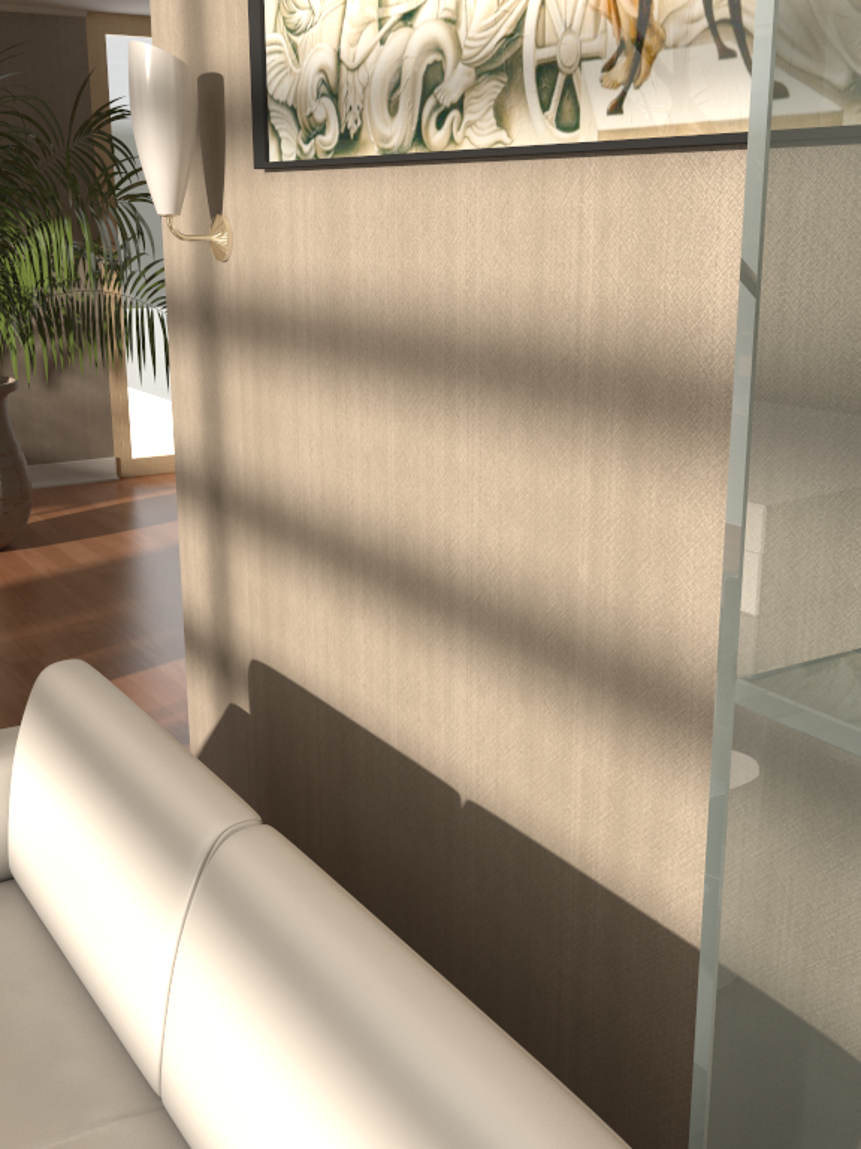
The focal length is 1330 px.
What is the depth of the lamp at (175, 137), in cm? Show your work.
Edges: (166, 51), (217, 260)
Actual size ≈ 36.5 cm
Apparent size = √((217 - 166)² + (260 - 51)²) = 215 px
Depth = focal length · actual size / apparent size = 1330 · 36.5 / 215 = 225.8 cm
